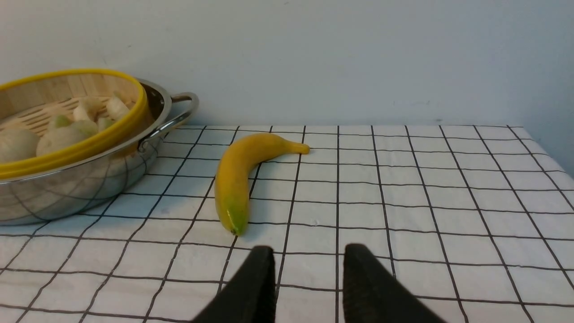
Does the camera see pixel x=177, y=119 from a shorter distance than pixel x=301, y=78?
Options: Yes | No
Yes
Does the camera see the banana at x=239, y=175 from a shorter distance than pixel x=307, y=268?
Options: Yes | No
No
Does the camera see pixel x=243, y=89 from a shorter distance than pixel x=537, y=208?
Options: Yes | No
No
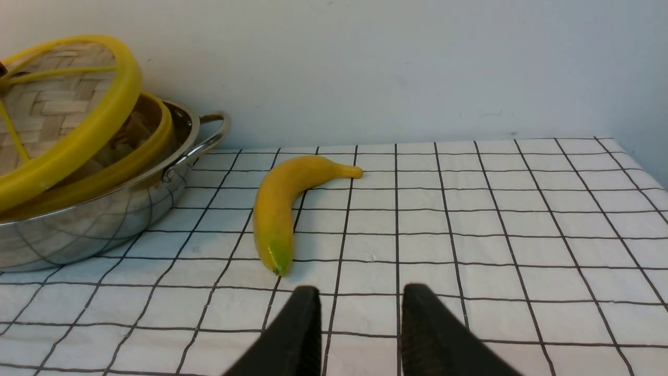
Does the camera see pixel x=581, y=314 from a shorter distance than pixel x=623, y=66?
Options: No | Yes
Yes
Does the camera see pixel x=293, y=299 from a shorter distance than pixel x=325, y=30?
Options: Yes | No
Yes
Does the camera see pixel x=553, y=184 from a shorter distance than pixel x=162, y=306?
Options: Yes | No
No
